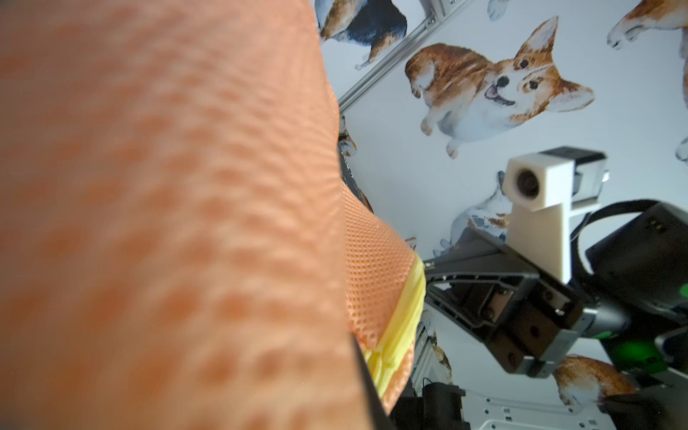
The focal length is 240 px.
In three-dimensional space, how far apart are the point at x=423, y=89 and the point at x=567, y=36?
~31.1 cm

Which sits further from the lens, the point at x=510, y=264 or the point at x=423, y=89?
The point at x=423, y=89

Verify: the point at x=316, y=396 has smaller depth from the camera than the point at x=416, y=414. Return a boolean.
True

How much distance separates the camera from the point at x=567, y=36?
~52.7 cm

